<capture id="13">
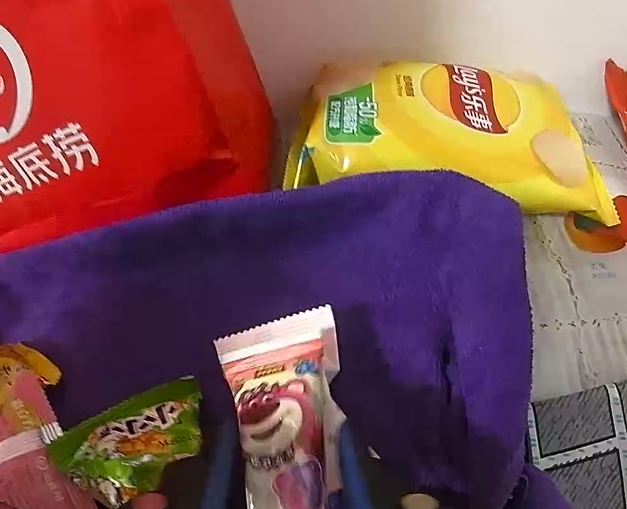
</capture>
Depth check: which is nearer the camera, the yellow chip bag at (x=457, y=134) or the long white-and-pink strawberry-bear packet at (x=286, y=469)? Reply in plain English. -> Between the yellow chip bag at (x=457, y=134) and the long white-and-pink strawberry-bear packet at (x=286, y=469), the lens is nearest to the long white-and-pink strawberry-bear packet.
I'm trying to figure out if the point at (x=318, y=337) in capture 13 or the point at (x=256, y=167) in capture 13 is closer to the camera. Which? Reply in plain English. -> Depth-wise, of the point at (x=318, y=337) in capture 13 and the point at (x=256, y=167) in capture 13, the nearer is the point at (x=318, y=337) in capture 13.
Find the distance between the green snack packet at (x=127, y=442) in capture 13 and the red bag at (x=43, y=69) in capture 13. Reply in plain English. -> The green snack packet at (x=127, y=442) in capture 13 and the red bag at (x=43, y=69) in capture 13 are 0.164 m apart.
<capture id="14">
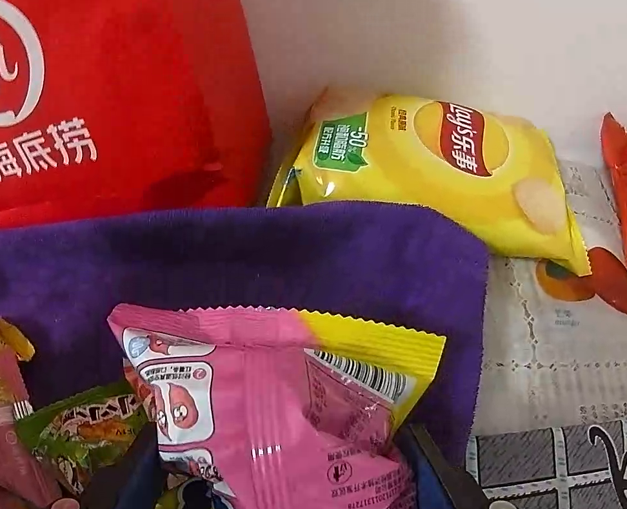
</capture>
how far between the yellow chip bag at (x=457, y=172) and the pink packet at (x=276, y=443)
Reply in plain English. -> The yellow chip bag at (x=457, y=172) and the pink packet at (x=276, y=443) are 0.181 m apart.
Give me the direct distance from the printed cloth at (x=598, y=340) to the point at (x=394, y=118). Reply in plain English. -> The estimated distance from the point at (x=394, y=118) to the printed cloth at (x=598, y=340) is 0.174 m.
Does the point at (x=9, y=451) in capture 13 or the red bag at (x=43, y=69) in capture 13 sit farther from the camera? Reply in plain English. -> Between the point at (x=9, y=451) in capture 13 and the red bag at (x=43, y=69) in capture 13, the more distant from the lens is the red bag at (x=43, y=69) in capture 13.
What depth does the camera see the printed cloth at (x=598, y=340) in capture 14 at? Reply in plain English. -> The camera is separated from the printed cloth at (x=598, y=340) in capture 14 by 0.178 m.
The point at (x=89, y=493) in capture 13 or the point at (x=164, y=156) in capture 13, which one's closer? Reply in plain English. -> The nearer to the camera, of the point at (x=164, y=156) in capture 13 and the point at (x=89, y=493) in capture 13, is the point at (x=89, y=493) in capture 13.
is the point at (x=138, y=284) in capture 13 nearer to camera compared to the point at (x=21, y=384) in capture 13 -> Nope.
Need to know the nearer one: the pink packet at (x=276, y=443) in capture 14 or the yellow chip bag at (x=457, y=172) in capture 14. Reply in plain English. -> Measured from the camera, the closer of the pink packet at (x=276, y=443) in capture 14 and the yellow chip bag at (x=457, y=172) in capture 14 is the pink packet.
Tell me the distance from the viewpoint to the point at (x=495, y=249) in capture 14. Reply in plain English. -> Relative to the camera, the point at (x=495, y=249) in capture 14 sits at a depth of 0.207 m.
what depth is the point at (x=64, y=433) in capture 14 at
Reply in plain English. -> Seen from the camera, the point at (x=64, y=433) in capture 14 lies at a depth of 0.118 m.
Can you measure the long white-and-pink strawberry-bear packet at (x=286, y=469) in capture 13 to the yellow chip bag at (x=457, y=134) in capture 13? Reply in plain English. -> The actual distance between the long white-and-pink strawberry-bear packet at (x=286, y=469) in capture 13 and the yellow chip bag at (x=457, y=134) in capture 13 is close to 0.178 m.
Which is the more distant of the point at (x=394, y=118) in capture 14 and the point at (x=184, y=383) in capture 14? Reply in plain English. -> Of the point at (x=394, y=118) in capture 14 and the point at (x=184, y=383) in capture 14, the one sitting further away is the point at (x=394, y=118) in capture 14.
